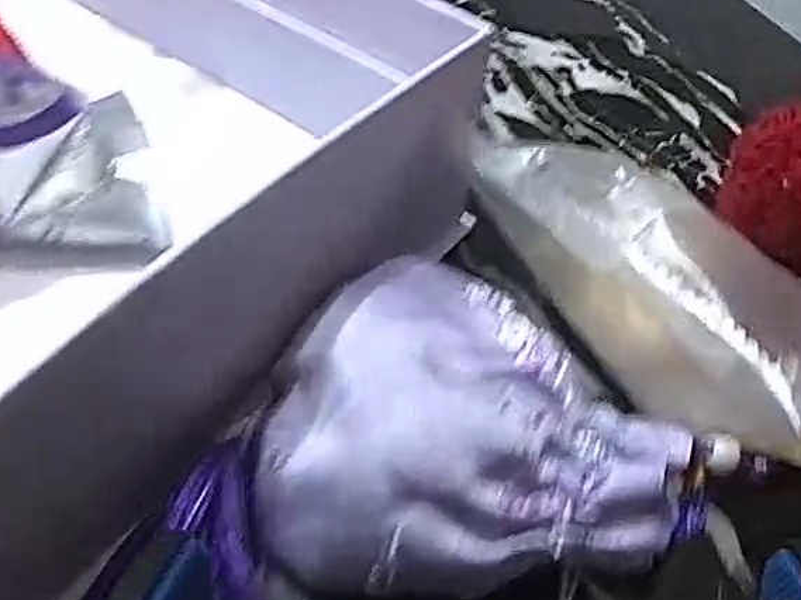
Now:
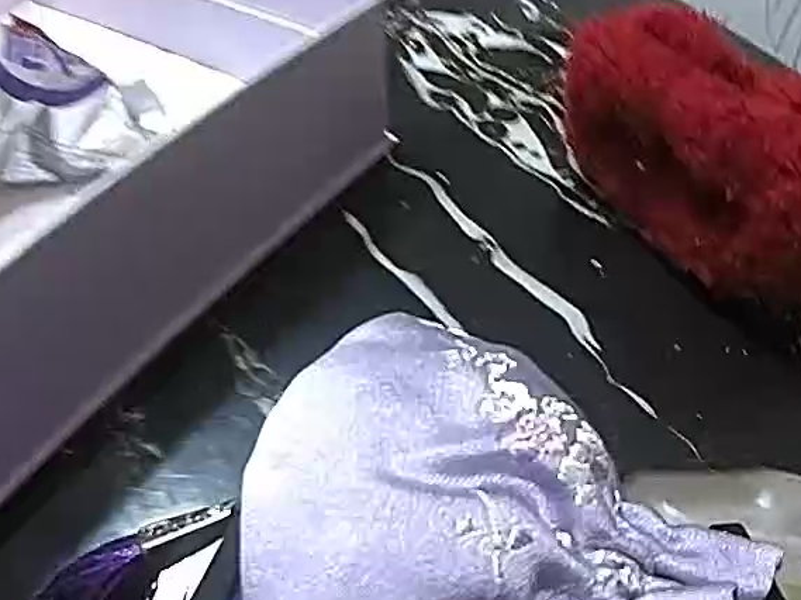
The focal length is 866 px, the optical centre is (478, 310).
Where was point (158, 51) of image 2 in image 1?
[152, 52]
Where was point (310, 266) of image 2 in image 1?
hidden
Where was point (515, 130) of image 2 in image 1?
hidden
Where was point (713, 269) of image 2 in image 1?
out of view
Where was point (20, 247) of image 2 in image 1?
out of view
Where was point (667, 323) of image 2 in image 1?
out of view
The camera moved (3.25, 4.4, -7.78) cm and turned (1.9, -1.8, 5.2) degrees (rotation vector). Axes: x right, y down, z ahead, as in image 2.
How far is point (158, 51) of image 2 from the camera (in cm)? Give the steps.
Same point in image 1: (152, 52)
Lens distortion: too large to triangulate
Depth by eye: about 32.5 cm
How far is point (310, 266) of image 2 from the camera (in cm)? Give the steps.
Same point in image 1: hidden, so can't triangulate
Depth by eye: about 25.3 cm
